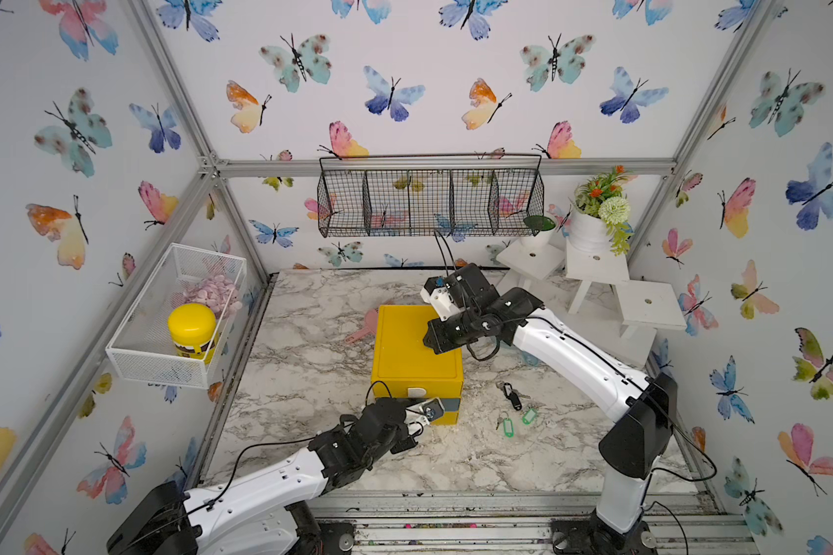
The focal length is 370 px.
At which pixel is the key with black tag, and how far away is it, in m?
(515, 397), 0.960 m
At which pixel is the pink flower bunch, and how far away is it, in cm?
(218, 293), 70.4 cm
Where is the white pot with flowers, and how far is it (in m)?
(600, 221), 0.866 m
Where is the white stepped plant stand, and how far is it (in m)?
(584, 268), 0.940 m
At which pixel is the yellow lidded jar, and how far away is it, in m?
(193, 328), 0.642 m
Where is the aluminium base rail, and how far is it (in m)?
(392, 531), 0.778 m
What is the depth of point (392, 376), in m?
0.749
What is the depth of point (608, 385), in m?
0.485
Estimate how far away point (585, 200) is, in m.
0.873
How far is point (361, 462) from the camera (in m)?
0.605
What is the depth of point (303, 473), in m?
0.534
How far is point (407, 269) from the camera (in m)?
1.258
